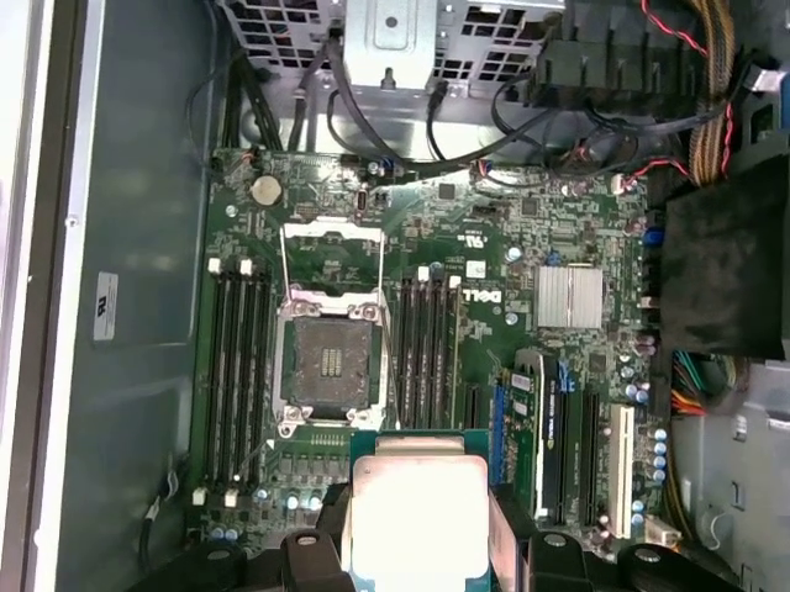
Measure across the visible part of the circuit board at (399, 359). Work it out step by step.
Real size ≈ 30.5 cm
Edges: (199, 348), (645, 374)
Size in pixels = √((645 - 199)² + (374 - 348)²) = 447 px
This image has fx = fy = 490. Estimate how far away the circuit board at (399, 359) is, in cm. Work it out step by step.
Depth = focal length · real size / size in pixels = 490 · 30.5 / 447 = 33.4 cm
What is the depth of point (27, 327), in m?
0.176
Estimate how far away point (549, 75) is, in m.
0.269
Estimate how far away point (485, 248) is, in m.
0.338
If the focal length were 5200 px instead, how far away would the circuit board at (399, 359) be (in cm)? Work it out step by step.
Depth = focal length · real size / size in pixels = 5200 · 30.5 / 447 = 354.8 cm
